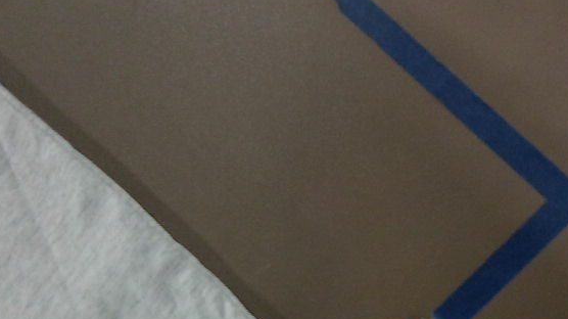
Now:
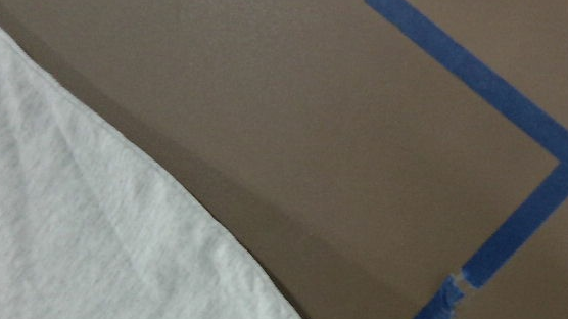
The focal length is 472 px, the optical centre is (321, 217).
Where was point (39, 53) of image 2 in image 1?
out of view
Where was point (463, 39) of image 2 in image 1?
[446, 59]
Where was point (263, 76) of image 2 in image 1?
[225, 86]
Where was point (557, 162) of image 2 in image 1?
[543, 200]
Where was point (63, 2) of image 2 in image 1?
out of view
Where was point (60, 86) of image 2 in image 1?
[0, 85]
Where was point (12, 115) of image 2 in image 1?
out of view
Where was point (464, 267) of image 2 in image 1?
[436, 311]
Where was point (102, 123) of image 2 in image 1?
[47, 129]
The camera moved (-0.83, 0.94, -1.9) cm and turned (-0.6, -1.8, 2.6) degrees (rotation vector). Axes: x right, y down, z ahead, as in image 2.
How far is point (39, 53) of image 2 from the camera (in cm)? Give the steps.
In image 1: out of view, so can't triangulate
Estimated depth ~ 21.6 cm
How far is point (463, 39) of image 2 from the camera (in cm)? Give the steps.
In image 1: (446, 59)
Lens distortion: small
With the camera's turn undone = (446, 59) rotated by (0.6, 1.8, -2.6) degrees = (455, 46)
Shift in x = 455 - 463 = -8 px, too small to triangulate
Estimated depth ~ 18.0 cm
